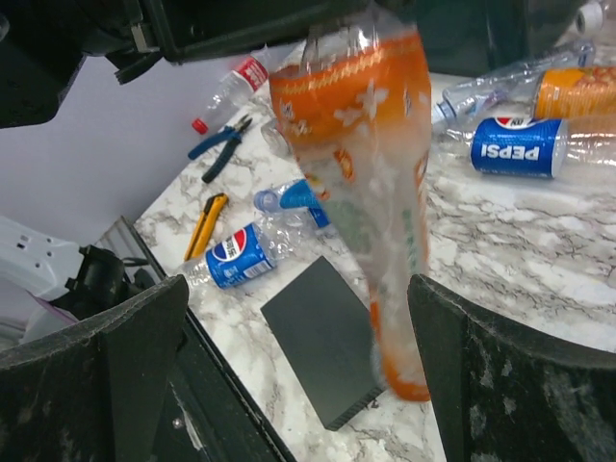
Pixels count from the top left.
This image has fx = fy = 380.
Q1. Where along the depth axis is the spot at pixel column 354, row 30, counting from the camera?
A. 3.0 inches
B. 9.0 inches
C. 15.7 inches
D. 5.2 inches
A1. D

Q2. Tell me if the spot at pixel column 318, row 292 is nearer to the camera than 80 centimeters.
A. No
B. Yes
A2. B

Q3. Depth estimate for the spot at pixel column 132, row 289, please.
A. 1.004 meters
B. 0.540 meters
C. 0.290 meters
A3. B

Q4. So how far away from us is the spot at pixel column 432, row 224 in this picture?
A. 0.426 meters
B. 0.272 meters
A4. A

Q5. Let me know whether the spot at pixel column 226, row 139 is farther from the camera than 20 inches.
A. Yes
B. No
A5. A

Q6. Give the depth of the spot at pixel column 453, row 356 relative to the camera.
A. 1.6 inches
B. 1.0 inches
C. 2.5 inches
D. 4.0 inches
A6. D

